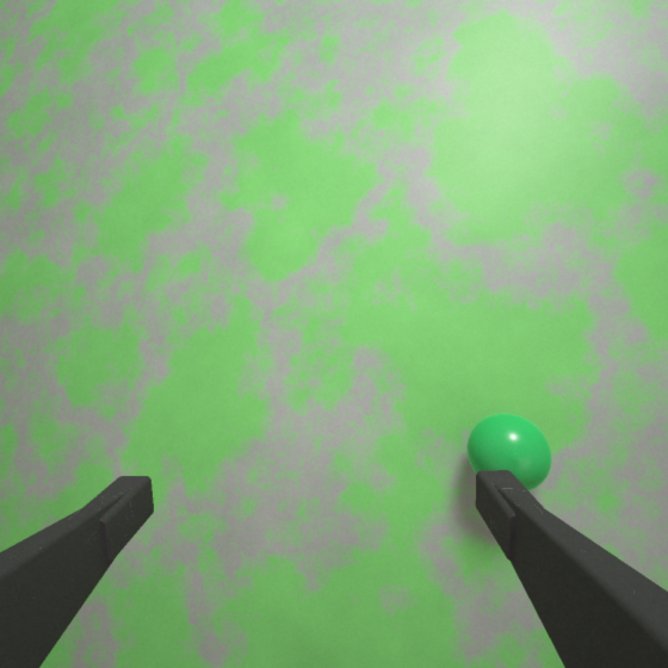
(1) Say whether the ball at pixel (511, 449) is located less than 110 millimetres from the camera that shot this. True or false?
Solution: false
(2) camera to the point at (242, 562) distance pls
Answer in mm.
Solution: around 257 millimetres
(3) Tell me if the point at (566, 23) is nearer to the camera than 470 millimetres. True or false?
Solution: true
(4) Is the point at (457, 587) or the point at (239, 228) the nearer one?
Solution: the point at (457, 587)
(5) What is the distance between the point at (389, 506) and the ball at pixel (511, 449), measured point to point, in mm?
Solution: around 91 millimetres
